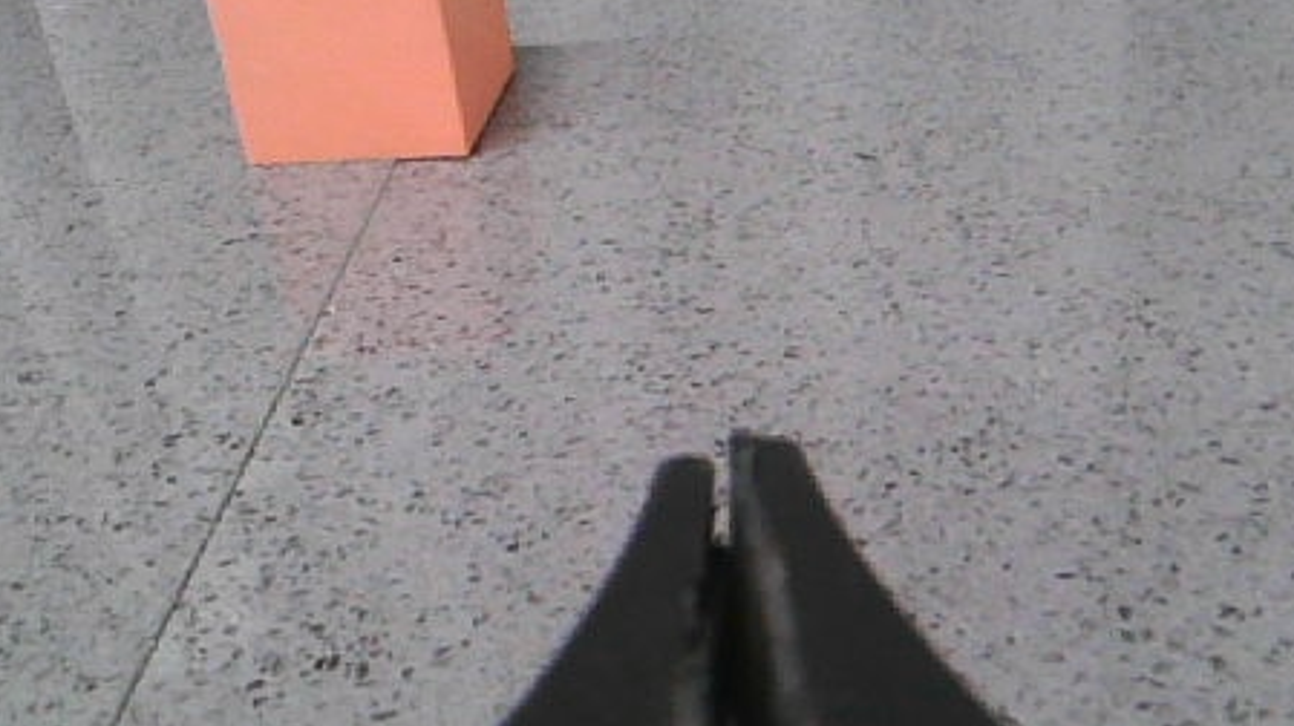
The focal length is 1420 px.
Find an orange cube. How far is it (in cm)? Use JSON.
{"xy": [358, 15], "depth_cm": 36.3}
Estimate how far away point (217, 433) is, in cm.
27.6
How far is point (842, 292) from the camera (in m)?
0.305
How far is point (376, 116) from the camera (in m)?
0.377
